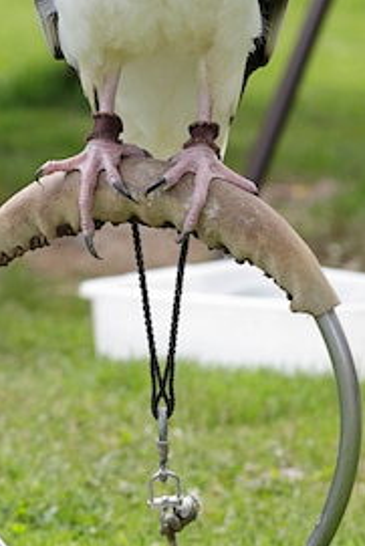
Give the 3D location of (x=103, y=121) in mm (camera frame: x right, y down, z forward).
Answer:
(-139, -267, 6920)

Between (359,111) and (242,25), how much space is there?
14648 millimetres

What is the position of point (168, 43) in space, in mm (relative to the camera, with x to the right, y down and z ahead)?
(-25, -408, 6952)

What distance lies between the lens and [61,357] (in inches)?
478

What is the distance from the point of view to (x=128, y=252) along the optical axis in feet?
51.0

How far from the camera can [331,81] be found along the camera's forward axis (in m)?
23.8

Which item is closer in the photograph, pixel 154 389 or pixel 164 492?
pixel 154 389

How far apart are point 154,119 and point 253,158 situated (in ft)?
20.2

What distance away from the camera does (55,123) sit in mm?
19749

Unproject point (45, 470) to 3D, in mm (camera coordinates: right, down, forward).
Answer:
(-345, 496, 9876)

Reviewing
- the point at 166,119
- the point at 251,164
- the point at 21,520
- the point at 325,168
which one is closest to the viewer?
the point at 166,119

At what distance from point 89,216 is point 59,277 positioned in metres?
8.52

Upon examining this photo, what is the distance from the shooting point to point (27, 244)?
6457 mm

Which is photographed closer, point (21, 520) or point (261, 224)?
point (261, 224)

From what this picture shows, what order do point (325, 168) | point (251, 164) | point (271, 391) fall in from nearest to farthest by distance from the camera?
point (271, 391)
point (251, 164)
point (325, 168)

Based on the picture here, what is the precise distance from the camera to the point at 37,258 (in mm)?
15619

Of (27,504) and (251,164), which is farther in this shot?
(251,164)

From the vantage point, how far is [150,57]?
7.32 metres

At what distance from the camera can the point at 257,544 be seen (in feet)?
29.6

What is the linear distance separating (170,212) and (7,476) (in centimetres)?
347

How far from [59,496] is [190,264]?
14.3 ft

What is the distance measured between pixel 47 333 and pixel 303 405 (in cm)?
193

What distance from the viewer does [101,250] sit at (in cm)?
1560
